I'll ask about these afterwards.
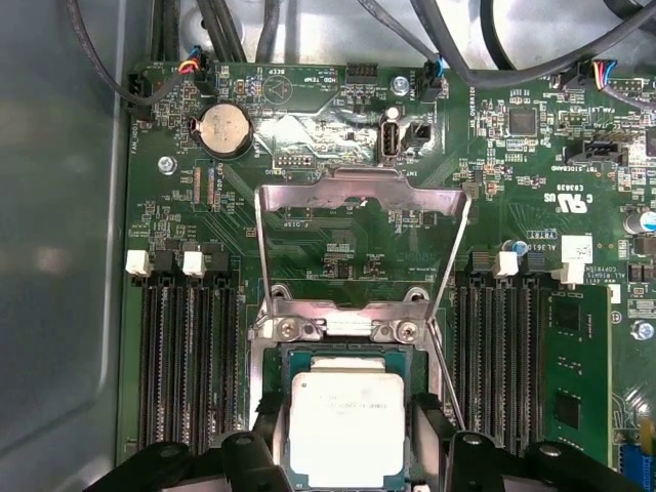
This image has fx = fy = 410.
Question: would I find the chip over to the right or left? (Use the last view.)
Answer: Right.

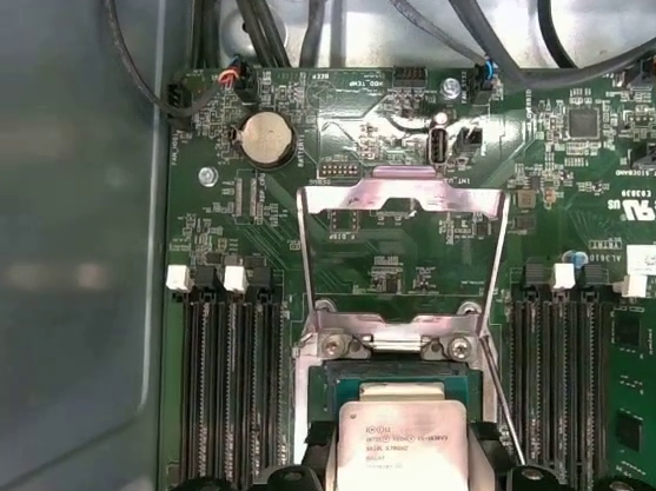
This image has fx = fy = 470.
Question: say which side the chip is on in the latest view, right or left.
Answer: Right.

